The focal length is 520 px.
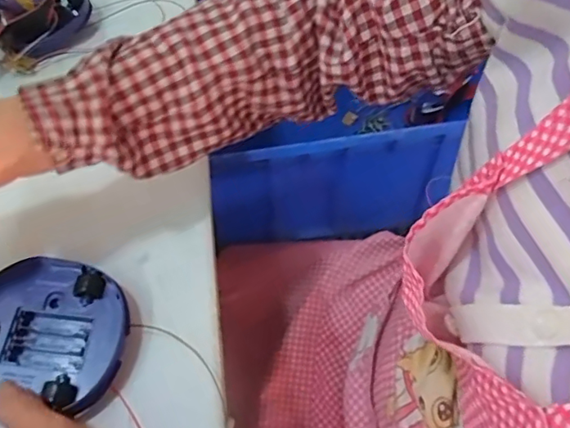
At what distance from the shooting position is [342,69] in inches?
13.22

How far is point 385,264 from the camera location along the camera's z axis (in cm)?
55.5

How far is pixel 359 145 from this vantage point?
659 mm

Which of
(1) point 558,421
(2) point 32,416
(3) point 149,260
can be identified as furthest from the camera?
(3) point 149,260

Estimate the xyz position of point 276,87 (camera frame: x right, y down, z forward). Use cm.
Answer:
(-0.7, -9.0, 36.3)

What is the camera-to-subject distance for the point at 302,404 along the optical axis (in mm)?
541

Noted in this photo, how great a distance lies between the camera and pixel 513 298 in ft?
0.880

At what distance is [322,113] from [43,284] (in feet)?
0.795

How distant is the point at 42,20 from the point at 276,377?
434 mm

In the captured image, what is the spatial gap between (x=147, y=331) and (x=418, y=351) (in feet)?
0.617

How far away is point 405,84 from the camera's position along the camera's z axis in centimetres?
34.7

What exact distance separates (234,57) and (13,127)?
141 millimetres

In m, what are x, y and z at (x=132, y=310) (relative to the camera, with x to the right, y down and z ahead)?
(-0.107, 0.067, 0.369)

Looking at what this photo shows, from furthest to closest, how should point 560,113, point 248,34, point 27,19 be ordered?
point 27,19 → point 248,34 → point 560,113

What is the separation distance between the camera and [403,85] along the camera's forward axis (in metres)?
0.348

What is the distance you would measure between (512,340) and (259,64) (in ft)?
0.720

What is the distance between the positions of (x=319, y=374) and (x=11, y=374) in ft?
0.999

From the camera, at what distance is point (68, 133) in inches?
12.20

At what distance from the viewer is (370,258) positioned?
572 millimetres

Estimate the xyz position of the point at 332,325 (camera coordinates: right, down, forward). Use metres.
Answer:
(0.049, 0.114, 0.561)

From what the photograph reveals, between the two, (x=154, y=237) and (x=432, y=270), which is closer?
(x=432, y=270)

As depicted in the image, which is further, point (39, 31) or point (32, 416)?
point (39, 31)

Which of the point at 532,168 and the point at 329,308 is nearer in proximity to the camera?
the point at 532,168
